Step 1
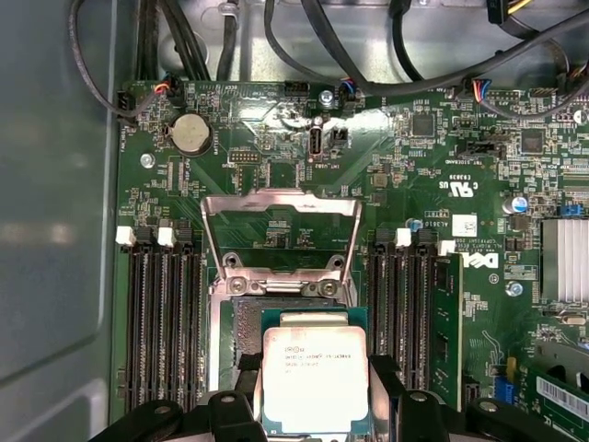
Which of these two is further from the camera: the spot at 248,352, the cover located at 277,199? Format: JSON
{"value": "spot at 248,352"}
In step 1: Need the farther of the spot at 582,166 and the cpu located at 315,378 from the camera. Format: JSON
{"value": "spot at 582,166"}
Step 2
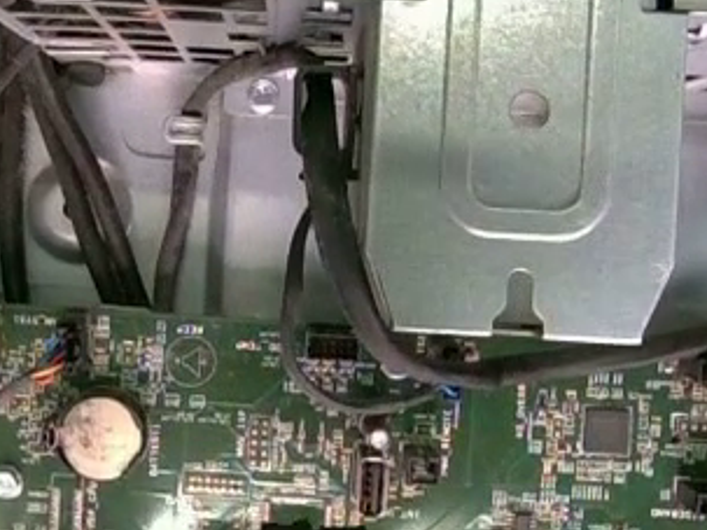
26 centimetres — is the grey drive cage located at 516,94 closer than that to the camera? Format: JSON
{"value": true}
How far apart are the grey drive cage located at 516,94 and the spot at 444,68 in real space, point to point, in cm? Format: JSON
{"value_cm": 1.2}
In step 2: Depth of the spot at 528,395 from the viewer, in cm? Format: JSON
{"value_cm": 23.3}
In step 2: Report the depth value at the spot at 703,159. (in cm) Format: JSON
{"value_cm": 24.8}
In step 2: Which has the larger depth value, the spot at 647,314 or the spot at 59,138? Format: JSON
{"value": "spot at 59,138"}
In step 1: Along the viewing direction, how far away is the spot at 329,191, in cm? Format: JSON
{"value_cm": 19.3}
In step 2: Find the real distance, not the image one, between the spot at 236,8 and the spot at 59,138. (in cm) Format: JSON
{"value_cm": 8.7}
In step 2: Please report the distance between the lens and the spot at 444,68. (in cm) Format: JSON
{"value_cm": 14.5}
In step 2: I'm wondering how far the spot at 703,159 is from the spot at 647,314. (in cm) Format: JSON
{"value_cm": 11.4}
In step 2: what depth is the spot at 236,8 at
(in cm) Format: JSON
{"value_cm": 16.2}
